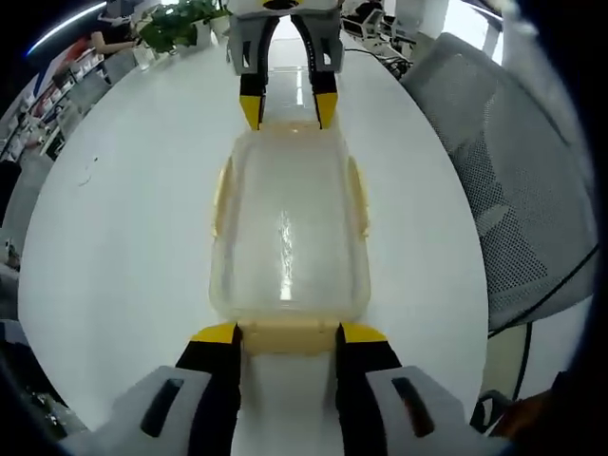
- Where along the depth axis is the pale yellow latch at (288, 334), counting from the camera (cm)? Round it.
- around 11 cm
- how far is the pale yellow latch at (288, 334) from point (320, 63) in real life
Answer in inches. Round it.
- around 8 in
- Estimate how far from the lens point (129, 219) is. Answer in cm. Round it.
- around 17 cm
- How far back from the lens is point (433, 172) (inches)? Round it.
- around 7 in
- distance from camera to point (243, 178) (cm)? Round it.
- around 17 cm
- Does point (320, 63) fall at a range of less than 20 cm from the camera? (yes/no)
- yes
